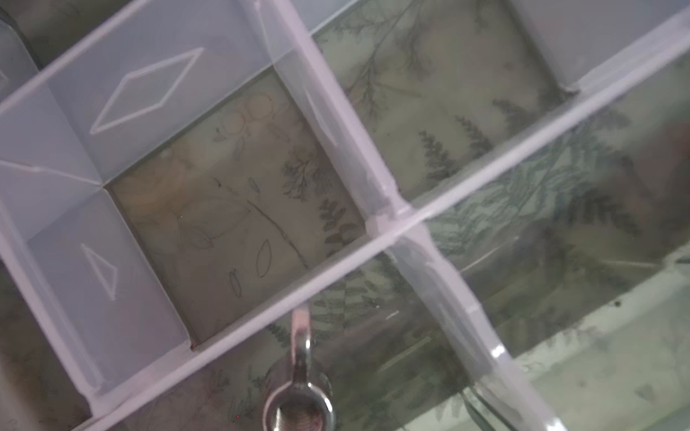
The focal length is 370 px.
Kindly provide the distance between the spot at (492,127) and the spot at (97,257). [cm] Return JSON. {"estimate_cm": 12.9}
What's the depth to the spot at (97,257) in cm? Return JSON. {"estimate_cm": 9.7}
From where the camera sits, does the spot at (373,393) lie nearer than the spot at (31,256)? Return JSON. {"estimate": false}
Give me the range from the camera to the spot at (7,10). [cm] Return JSON. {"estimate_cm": 12.6}
What is the distance between the spot at (382,116) and the spot at (31,256), measured point to point in cm? Return JSON. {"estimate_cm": 10.7}
Could you estimate how far the spot at (382,116) is from the camera in cm? Return JSON. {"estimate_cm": 13.4}
distance camera the spot at (492,127)
[cm] Return JSON. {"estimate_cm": 13.5}
